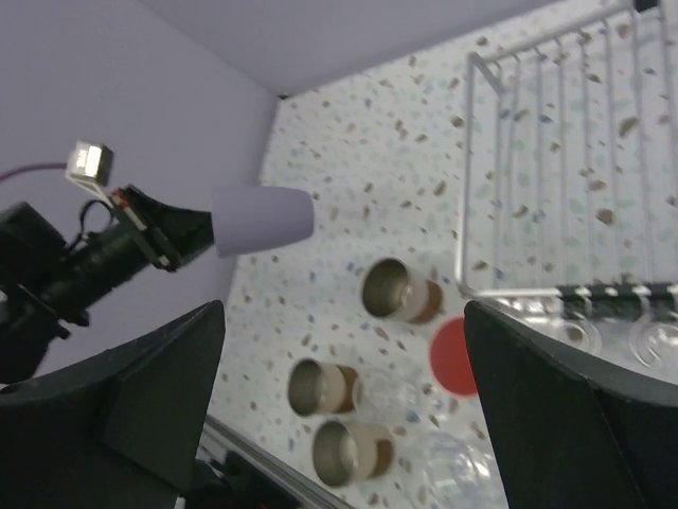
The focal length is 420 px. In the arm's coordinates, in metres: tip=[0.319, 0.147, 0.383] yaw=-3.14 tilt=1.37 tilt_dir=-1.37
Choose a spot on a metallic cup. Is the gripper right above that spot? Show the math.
Metallic cup: at (398, 281)
Where the gripper would land: (612, 392)
Gap right in the image ≈ -0.205 m
Gap up in the image ≈ 0.152 m
Image right, in the arm's axes = (cos(yaw), sin(yaw)) = (cos(-3.14), sin(-3.14)) = (-1.000, -0.002)
Image up, in the arm's axes = (-sin(yaw), cos(yaw)) = (0.002, -1.000)
Move = gap right × image right + gap up × image up = -0.205 × (-1.000, -0.002) + 0.152 × (0.002, -1.000) = (0.205, -0.152) m
New position = tip + move = (0.319, 0.147) + (0.205, -0.152) = (0.524, -0.005) m
Length of the move = √(0.205² + (-0.152)²) = 0.255 m
Lined up (within 0.02 m)? 0.255 ≥ 0.02, so no
